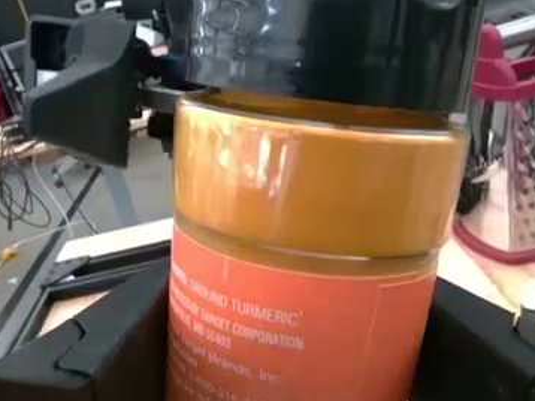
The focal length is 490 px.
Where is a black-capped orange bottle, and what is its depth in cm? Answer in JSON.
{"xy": [331, 23], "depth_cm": 6.2}
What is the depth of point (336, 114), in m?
0.065
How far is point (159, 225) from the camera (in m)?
0.793
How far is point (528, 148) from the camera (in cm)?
48.4
